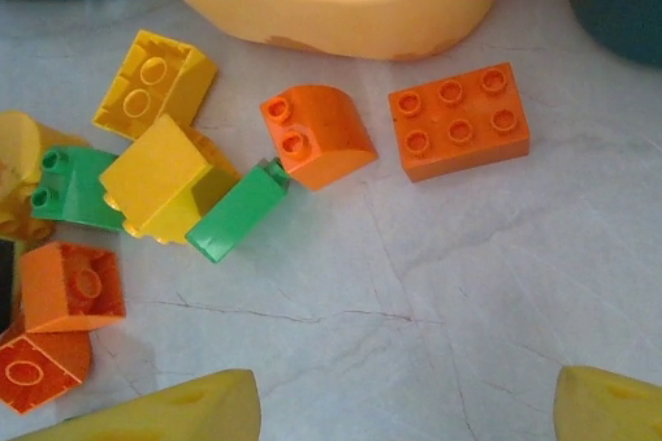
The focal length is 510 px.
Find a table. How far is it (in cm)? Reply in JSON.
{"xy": [507, 318], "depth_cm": 18.8}
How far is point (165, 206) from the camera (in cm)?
19.3
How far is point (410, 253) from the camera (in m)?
0.201
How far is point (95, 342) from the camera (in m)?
0.221
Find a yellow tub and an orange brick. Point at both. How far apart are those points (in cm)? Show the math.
Yellow tub: at (377, 18), depth: about 17.3 cm
Orange brick: at (459, 120), depth: about 18.5 cm
Offset across the image: about 4.4 cm
Depth offset = 18.5 - 17.3 = 1.2 cm
Distance = sqrt(offset across the image^2 + depth offset^2) = sqrt(4.4^2 + 1.2^2) = 4.6 cm
